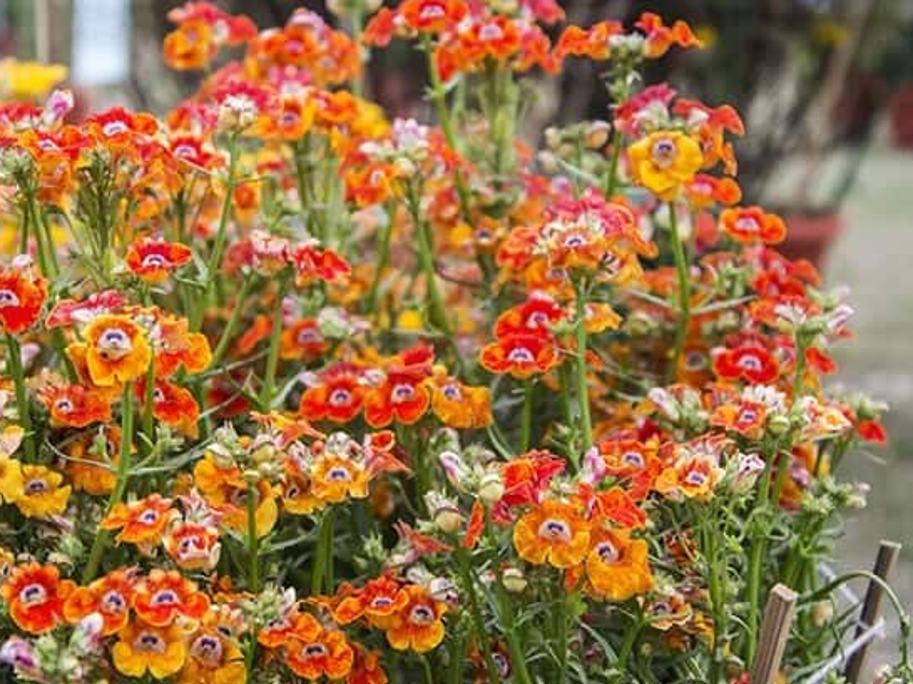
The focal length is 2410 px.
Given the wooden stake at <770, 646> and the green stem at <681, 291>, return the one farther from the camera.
The green stem
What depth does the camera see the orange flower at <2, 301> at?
27.1 inches
